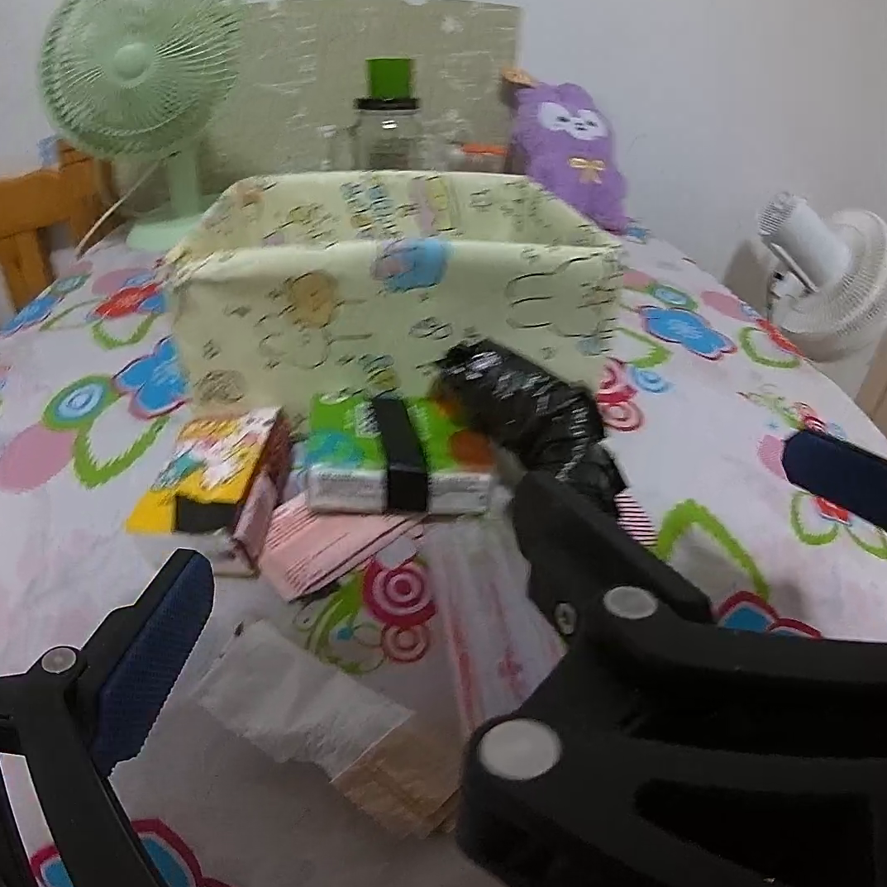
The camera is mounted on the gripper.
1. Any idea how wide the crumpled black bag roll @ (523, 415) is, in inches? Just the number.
1.5
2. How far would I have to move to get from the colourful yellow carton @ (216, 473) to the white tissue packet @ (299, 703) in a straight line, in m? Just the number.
0.096
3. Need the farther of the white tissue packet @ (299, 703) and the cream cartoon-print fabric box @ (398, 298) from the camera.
cream cartoon-print fabric box
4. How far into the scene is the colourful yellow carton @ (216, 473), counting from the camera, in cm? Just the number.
18.8
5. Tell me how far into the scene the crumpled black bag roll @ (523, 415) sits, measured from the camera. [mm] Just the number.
186
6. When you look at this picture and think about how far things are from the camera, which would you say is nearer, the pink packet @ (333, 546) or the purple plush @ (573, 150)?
pink packet
